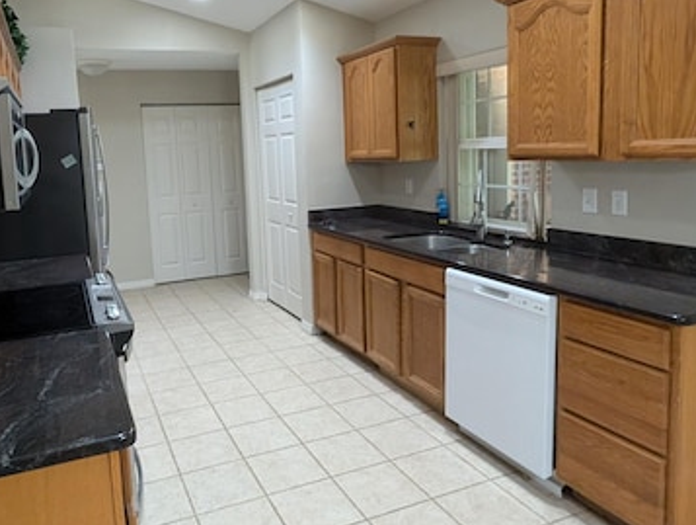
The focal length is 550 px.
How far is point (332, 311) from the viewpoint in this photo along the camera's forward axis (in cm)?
411

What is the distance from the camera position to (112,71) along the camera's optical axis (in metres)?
5.38

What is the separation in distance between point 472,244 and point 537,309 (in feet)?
3.70

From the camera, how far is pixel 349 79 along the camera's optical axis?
4033mm

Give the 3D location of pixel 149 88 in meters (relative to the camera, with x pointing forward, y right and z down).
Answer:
(5.60, -2.16, -1.88)

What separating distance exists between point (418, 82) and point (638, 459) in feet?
7.92

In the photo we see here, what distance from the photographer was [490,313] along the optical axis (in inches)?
102

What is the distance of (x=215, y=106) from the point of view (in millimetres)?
6003

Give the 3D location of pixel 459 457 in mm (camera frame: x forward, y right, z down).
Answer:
(2795, 495, 904)

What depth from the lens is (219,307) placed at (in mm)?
5229

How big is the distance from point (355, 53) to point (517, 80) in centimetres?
149

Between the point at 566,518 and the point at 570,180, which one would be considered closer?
the point at 566,518

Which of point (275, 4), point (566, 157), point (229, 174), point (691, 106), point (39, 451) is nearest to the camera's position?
point (39, 451)

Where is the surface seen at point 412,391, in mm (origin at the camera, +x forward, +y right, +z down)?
(3401, 346, 738)

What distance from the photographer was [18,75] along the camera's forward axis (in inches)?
135

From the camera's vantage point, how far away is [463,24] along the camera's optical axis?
3.43 metres

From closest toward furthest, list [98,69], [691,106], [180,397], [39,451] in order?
[39,451] < [691,106] < [180,397] < [98,69]

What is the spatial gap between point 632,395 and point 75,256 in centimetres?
286

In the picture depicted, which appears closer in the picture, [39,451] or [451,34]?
[39,451]

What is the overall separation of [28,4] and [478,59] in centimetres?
349

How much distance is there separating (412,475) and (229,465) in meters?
0.84

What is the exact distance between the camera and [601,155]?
7.98 feet

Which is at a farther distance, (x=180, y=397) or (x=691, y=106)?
(x=180, y=397)
